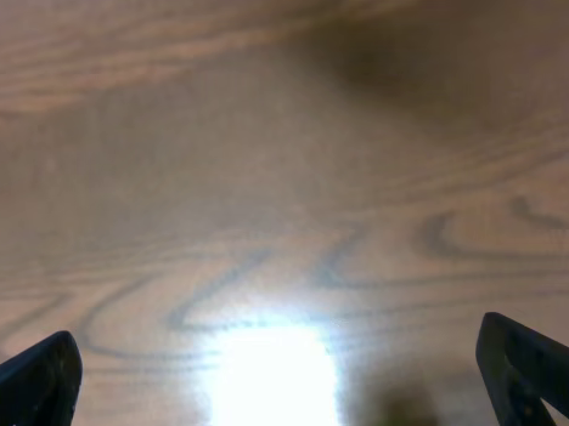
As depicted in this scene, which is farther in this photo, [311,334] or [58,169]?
[58,169]

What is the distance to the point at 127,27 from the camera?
36.5cm

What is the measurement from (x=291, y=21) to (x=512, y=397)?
1.119 feet

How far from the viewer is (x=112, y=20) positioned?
366mm

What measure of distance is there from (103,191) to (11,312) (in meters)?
0.15

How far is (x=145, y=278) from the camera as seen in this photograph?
36.0 cm

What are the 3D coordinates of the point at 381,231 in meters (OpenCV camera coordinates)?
(0.082, 0.016, 0.342)

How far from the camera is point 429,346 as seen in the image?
33.7 cm

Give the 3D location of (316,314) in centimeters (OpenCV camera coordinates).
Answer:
(2.8, 8.9, 34.6)

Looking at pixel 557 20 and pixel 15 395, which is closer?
pixel 15 395

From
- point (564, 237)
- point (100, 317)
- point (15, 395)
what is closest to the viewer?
point (15, 395)

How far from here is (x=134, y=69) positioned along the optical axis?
0.36 meters

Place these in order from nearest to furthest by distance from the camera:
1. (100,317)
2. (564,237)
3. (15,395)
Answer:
(15,395), (564,237), (100,317)

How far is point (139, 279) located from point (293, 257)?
0.14 meters

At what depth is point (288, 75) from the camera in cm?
35.0

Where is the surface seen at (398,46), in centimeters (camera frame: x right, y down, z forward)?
(9.7, -14.3, 34.2)

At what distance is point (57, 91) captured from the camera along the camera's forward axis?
0.37 meters

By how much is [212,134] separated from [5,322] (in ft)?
0.91

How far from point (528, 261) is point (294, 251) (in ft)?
0.63

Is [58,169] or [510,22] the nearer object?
[510,22]

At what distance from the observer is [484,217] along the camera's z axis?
334 millimetres

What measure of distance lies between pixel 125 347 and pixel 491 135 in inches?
14.74

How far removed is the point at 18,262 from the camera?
37.2 cm
